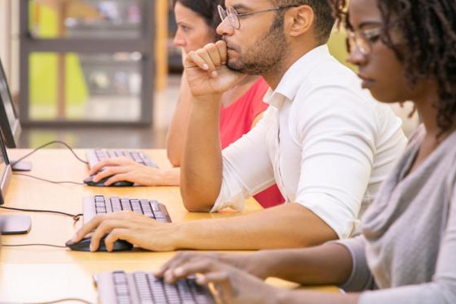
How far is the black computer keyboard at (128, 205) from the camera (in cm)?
297.5
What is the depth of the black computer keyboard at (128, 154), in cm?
368.5
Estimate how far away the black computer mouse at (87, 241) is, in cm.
270.0
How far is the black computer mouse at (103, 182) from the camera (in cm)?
333.2
